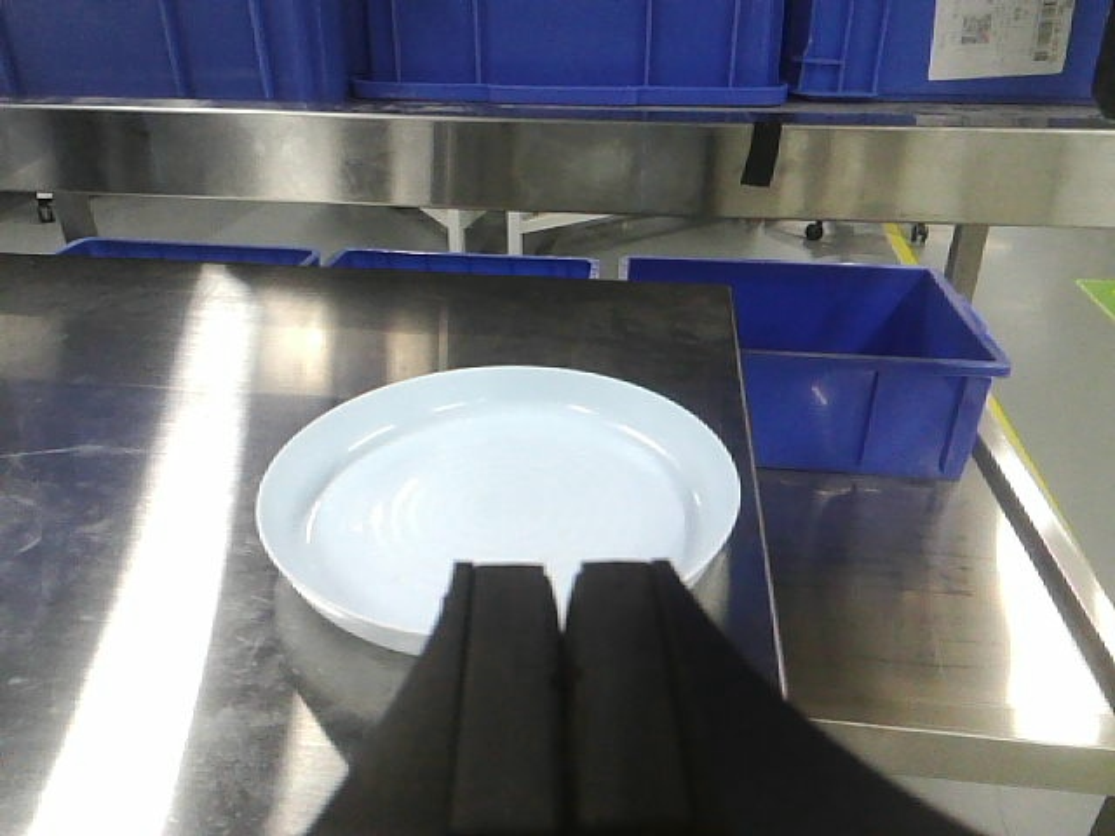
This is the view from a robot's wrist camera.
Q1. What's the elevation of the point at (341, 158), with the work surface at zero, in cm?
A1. 7.7 cm.

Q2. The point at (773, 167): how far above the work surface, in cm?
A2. 7.8 cm.

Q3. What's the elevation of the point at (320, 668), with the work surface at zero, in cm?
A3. 0.0 cm.

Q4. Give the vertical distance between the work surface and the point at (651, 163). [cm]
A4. 7.9 cm.

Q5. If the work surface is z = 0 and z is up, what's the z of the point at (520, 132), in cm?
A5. 9.6 cm.

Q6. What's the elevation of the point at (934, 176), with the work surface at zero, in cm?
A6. 7.4 cm.

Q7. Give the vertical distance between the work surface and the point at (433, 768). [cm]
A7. 13.9 cm.

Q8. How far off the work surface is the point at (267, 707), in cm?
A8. 0.0 cm.

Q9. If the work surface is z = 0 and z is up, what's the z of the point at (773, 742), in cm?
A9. 14.0 cm.

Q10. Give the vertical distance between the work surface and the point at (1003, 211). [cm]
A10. 5.3 cm.

